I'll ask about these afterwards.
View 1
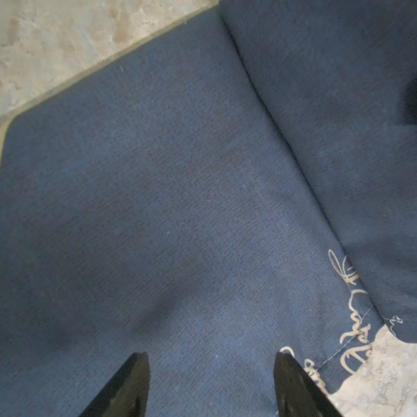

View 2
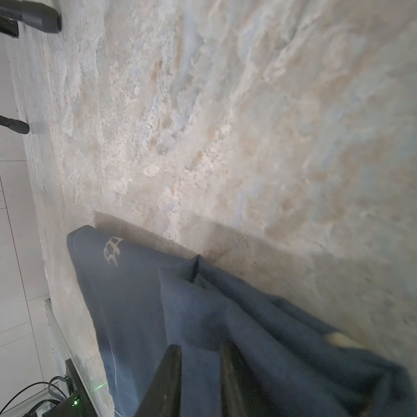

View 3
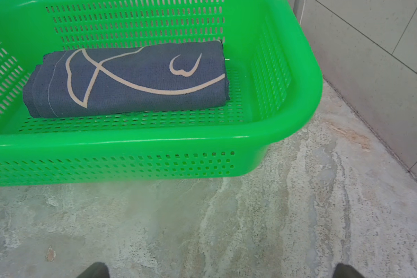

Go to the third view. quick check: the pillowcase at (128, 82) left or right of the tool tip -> left
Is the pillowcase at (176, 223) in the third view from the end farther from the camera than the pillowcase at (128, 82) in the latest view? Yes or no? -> no
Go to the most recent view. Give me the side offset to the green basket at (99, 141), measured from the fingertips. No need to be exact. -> left by 3 inches
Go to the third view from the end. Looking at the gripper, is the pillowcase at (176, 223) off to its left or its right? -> left
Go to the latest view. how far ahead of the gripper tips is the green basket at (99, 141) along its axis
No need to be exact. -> ~3 inches
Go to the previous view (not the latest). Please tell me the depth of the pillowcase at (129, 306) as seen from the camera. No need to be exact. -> ~7 inches
